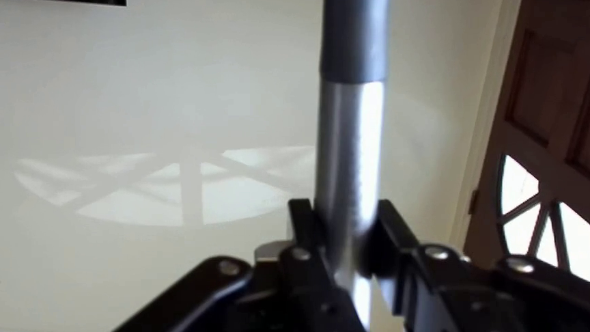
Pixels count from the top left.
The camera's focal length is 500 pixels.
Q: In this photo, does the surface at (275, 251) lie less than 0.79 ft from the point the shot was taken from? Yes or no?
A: Yes.
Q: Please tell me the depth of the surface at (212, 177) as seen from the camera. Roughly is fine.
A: 7 ft.
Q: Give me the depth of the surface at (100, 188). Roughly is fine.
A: 7 ft.
